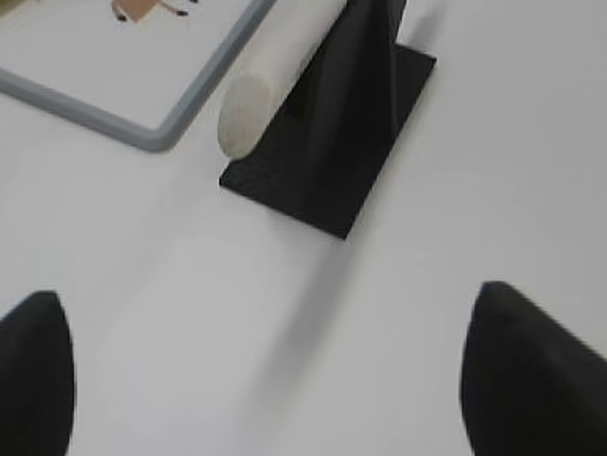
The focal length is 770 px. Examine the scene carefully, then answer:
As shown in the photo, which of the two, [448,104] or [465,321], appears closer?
[465,321]

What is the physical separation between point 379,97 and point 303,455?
7.78 inches

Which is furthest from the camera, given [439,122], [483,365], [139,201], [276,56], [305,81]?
[439,122]

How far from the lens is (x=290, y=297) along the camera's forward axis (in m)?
0.393

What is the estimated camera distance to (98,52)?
18.25 inches

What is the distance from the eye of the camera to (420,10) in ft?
1.723

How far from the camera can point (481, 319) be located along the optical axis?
0.115 m

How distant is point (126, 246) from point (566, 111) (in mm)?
281

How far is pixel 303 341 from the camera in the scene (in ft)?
1.247

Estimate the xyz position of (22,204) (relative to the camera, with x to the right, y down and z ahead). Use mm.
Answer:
(-148, -13, 406)

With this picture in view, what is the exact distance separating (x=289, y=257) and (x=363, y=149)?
84 mm

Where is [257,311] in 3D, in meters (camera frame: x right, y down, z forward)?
(-0.023, 0.041, 0.386)

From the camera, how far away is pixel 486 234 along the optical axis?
427 millimetres

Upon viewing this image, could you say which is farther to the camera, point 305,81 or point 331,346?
point 331,346

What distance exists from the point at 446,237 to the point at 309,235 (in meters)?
0.075

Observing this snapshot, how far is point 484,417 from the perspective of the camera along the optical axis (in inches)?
4.56

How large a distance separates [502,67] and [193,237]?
237 mm

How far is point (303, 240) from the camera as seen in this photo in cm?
41.2

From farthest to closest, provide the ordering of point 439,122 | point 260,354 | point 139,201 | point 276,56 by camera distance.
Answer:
point 439,122
point 139,201
point 260,354
point 276,56

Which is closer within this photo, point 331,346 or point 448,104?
point 331,346

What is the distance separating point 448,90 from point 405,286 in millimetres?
147

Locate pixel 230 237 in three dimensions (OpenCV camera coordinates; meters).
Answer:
(-0.038, 0.005, 0.408)

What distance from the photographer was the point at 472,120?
472mm
